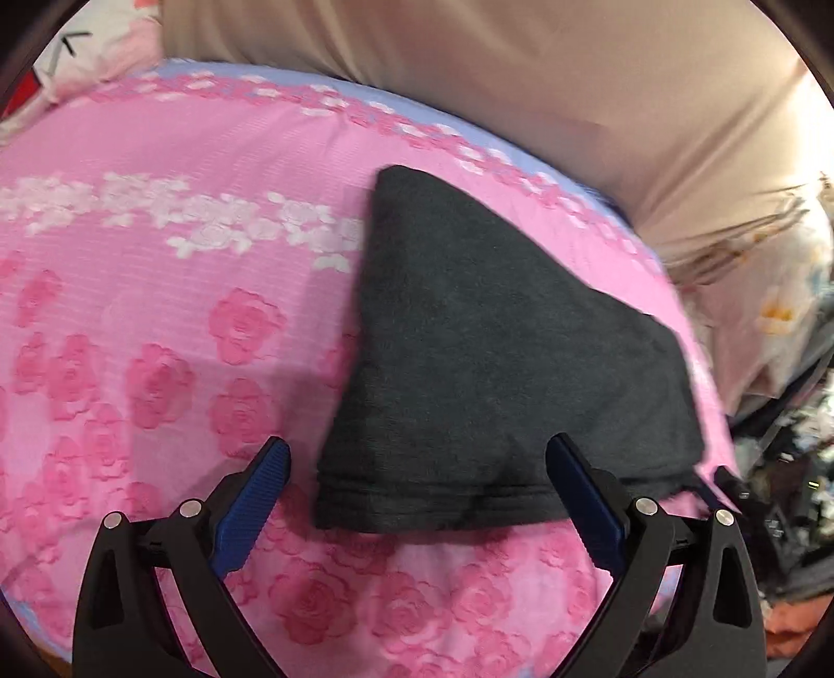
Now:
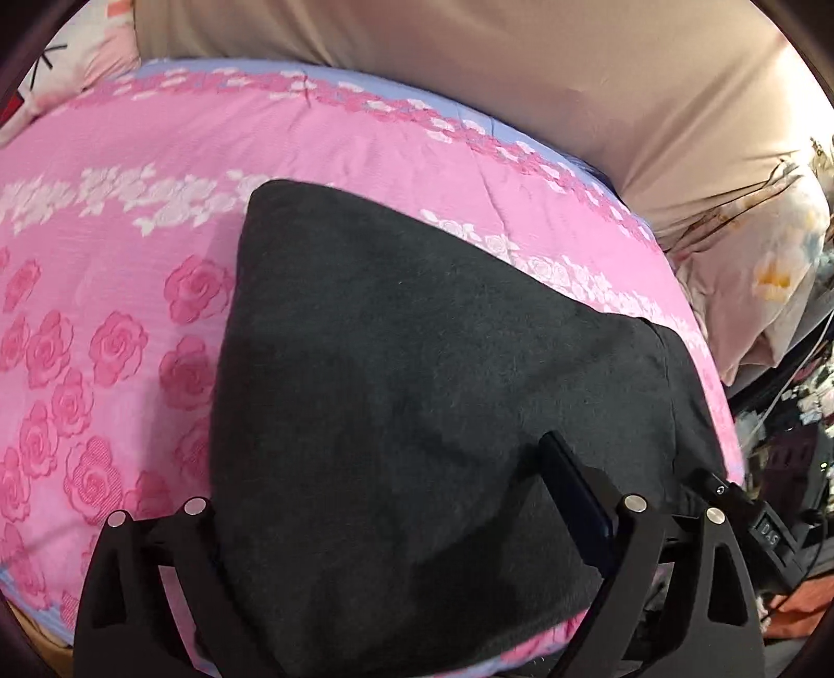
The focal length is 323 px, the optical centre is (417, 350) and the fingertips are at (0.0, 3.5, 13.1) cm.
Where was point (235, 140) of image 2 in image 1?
[272, 158]
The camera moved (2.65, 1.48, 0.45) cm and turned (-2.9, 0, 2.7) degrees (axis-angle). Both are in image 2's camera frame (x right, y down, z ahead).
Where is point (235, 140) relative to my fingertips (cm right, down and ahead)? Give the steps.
Match in image 1: (272, 158)
Lens distortion: too large to triangulate
Estimated depth ≈ 18.6 cm
Right of the camera ≈ -14.5 cm
Down from the camera ≈ -16.7 cm
Offset = (right, down, depth) − fingertips = (-14.5, -16.7, 18.6) − (0.0, 3.5, 13.1) = (-14.5, -20.2, 5.5) cm
Would the fingertips close on that exact spot? no
